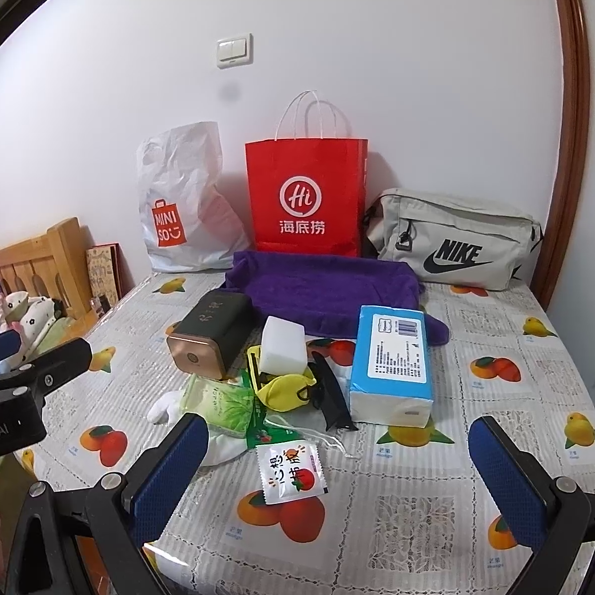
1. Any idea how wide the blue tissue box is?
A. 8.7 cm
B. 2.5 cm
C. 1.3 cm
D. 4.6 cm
A. 8.7 cm
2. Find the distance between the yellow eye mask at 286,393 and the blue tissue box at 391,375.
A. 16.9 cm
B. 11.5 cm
B. 11.5 cm
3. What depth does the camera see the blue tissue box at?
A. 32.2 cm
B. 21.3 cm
A. 32.2 cm
